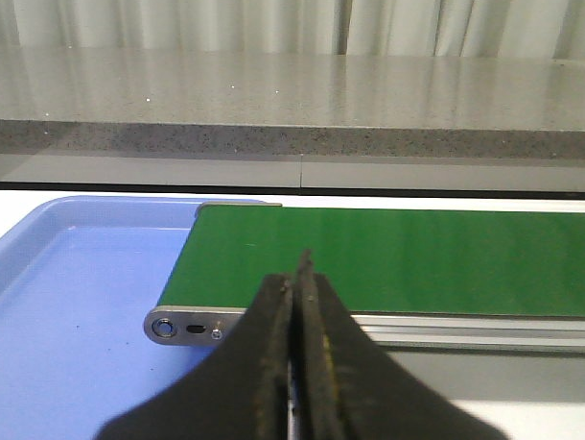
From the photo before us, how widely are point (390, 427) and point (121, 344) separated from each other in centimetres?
34.8

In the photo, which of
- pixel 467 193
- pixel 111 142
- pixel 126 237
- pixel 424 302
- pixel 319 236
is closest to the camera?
pixel 424 302

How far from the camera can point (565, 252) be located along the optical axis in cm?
37.4

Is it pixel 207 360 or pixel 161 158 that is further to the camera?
pixel 161 158

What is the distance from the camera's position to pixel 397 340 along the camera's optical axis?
1.017 ft

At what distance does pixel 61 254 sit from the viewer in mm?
484

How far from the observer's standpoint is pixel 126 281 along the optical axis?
0.445 metres

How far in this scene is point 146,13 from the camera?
106.1 cm

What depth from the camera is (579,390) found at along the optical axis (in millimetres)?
344

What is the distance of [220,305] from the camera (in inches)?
12.18

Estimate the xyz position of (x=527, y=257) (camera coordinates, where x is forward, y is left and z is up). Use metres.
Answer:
(0.367, -0.182, -0.029)

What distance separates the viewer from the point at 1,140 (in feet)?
1.943

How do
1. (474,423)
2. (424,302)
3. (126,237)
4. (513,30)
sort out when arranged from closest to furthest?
(474,423), (424,302), (126,237), (513,30)

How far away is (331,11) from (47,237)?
0.842m

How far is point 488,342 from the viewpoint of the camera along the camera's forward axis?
312 millimetres

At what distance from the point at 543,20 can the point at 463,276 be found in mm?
1019

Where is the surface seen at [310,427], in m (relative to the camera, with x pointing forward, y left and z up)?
(0.080, -0.003, -0.034)

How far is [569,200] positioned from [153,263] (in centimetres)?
53.1

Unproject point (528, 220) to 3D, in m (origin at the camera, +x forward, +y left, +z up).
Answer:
(0.421, -0.211, 0.000)

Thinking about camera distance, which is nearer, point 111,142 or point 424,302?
point 424,302

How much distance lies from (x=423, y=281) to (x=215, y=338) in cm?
14.9

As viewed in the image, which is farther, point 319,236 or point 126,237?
point 126,237

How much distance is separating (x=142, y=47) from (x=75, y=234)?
72.8 cm
